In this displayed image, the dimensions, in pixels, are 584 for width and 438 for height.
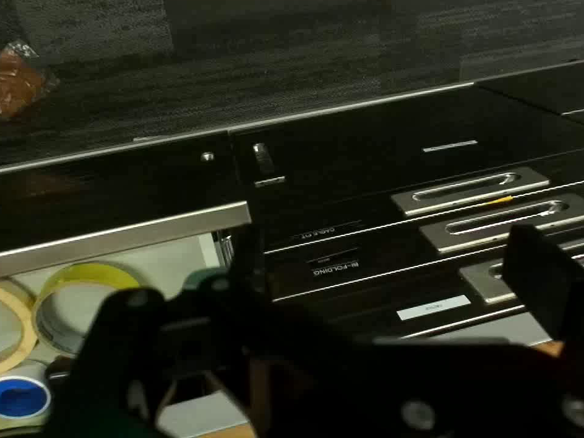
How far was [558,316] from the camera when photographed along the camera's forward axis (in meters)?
0.121

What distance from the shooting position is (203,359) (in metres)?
0.111

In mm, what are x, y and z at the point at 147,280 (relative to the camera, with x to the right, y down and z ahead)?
(-122, 52, 383)

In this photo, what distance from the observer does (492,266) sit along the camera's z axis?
44.7 cm

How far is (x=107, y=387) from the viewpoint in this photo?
3.20 inches

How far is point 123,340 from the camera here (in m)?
0.095

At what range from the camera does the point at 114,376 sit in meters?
0.084

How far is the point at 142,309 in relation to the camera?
106 mm

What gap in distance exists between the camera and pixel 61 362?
0.399m

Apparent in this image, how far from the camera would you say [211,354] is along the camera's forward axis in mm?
112
